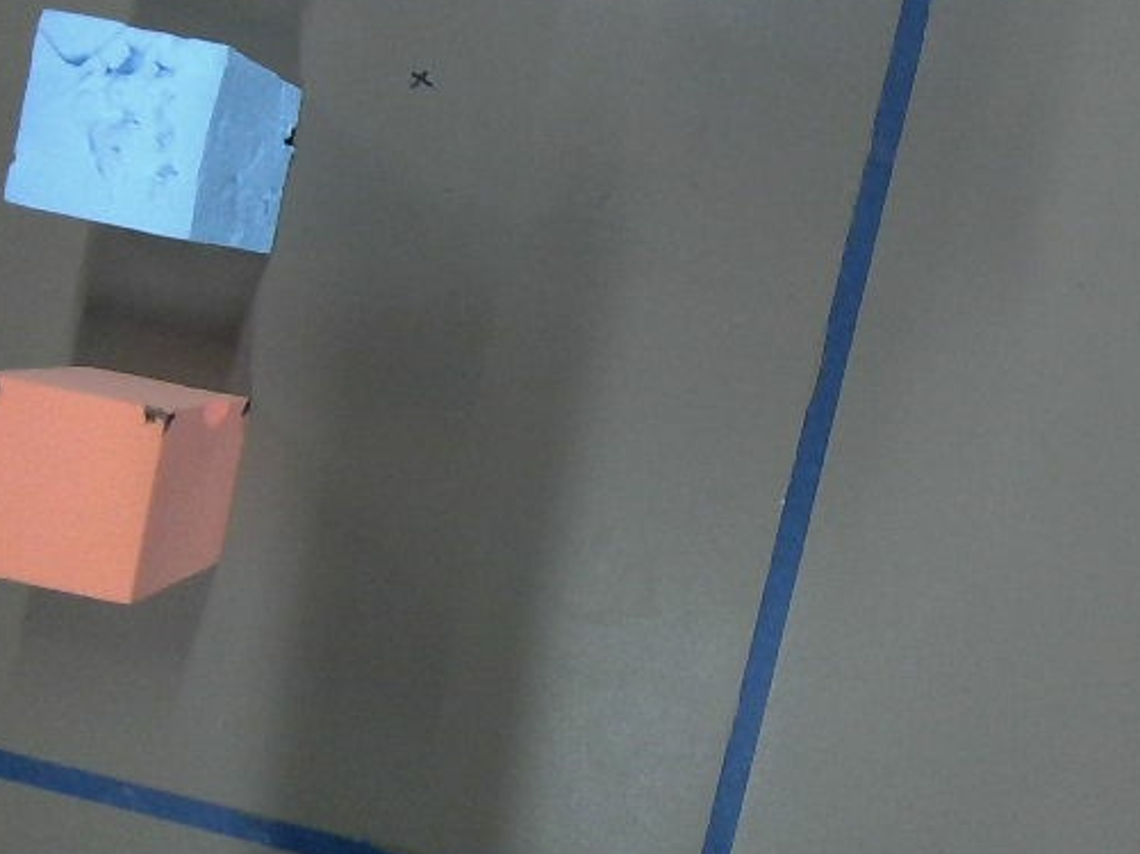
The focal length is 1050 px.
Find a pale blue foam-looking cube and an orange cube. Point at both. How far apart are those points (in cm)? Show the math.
Pale blue foam-looking cube: at (151, 130), depth ≈ 31.6 cm
Orange cube: at (89, 481), depth ≈ 31.2 cm
Offset across the image ≈ 10.6 cm
Depth offset = 31.6 - 31.2 = 0.4 cm
Total distance = sqrt(offset across the image^2 + depth offset^2) = sqrt(10.6^2 + 0.4^2) = 10.6 cm
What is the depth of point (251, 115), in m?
0.340
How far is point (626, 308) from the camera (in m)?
0.372
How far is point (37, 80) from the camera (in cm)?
31.6
